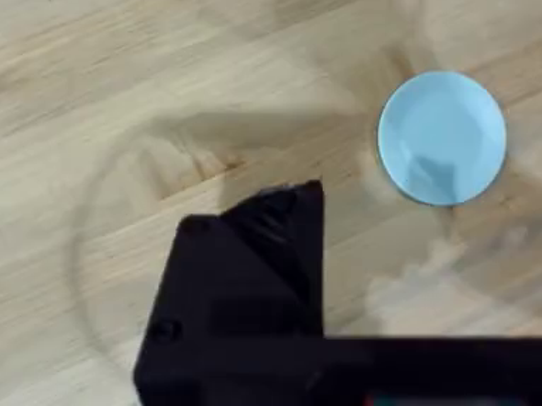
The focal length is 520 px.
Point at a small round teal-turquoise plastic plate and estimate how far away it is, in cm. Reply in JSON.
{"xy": [443, 135], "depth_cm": 44.3}
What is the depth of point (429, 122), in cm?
44.2
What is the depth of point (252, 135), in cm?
42.4
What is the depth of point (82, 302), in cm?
39.9
